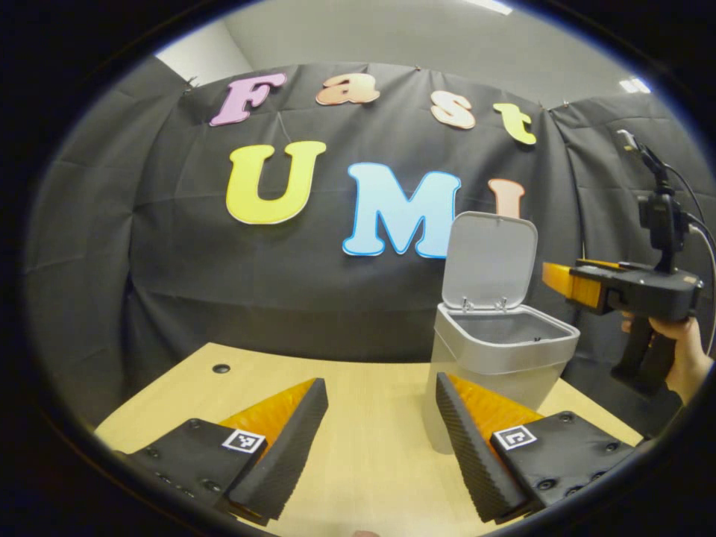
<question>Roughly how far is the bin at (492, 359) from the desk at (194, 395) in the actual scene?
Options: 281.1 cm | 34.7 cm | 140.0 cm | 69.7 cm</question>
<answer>69.7 cm</answer>
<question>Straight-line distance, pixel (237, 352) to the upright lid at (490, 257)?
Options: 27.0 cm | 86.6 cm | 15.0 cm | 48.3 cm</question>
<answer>86.6 cm</answer>
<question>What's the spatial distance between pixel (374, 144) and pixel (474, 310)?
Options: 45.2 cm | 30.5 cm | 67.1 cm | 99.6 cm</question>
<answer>67.1 cm</answer>
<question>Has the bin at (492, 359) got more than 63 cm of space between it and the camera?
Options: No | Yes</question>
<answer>No</answer>
